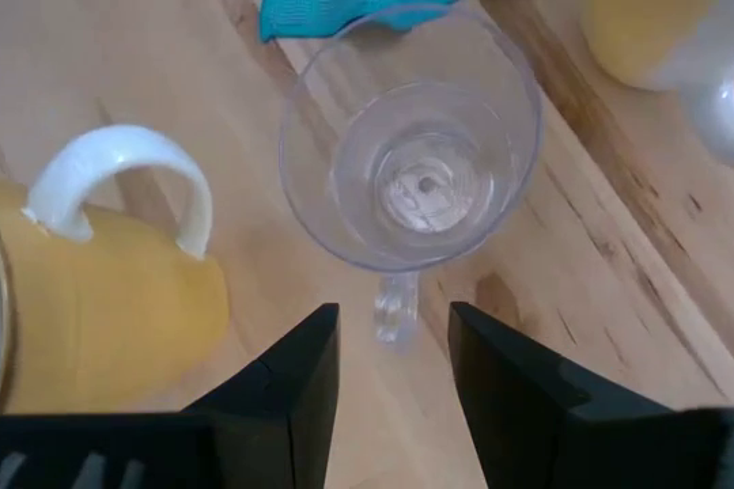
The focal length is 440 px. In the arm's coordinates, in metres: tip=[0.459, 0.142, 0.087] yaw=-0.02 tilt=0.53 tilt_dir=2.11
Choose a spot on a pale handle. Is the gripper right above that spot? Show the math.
Pale handle: pixel (396, 306)
Spot straight below the gripper: (443, 304)
Gap right in the picture ~ -0.021 m
Gap up in the picture ~ -0.001 m
Picture right, in the arm's axes = (cos(yaw), sin(yaw)) = (cos(-0.02), sin(-0.02)) = (1.000, -0.020)
Picture up, in the arm's axes = (-sin(yaw), cos(yaw)) = (0.020, 1.000)
Move = gap right * picture right + gap up * picture up = -0.021 * (1.000, -0.020) + (-0.001) * (0.020, 1.000) = (-0.021, -0.001) m
Goal = tip + move = (0.459, 0.142) + (-0.021, -0.001) = (0.438, 0.141) m
Length of the move = sqrt((-0.021)**2 + (-0.001)**2) = 0.021 m
Lined up (within 0.02 m)? 0.021 >= 0.02, so no
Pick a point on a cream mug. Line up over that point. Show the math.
Cream mug: pixel (72, 304)
Spot straight below the gripper: (443, 304)
Gap right in the picture ~ -0.094 m
Gap up in the picture ~ 0.002 m
Picture right, in the arm's axes = (cos(yaw), sin(yaw)) = (cos(-0.02), sin(-0.02)) = (1.000, -0.020)
Picture up, in the arm's axes = (-sin(yaw), cos(yaw)) = (0.020, 1.000)
Move = gap right * picture right + gap up * picture up = -0.094 * (1.000, -0.020) + 0.002 * (0.020, 1.000) = (-0.094, 0.004) m
Goal = tip + move = (0.459, 0.142) + (-0.094, 0.004) = (0.365, 0.146) m
Length of the move = sqrt((-0.094)**2 + 0.004**2) = 0.094 m
Lined up before the move (within 0.02 m)? 0.094 >= 0.02, so no
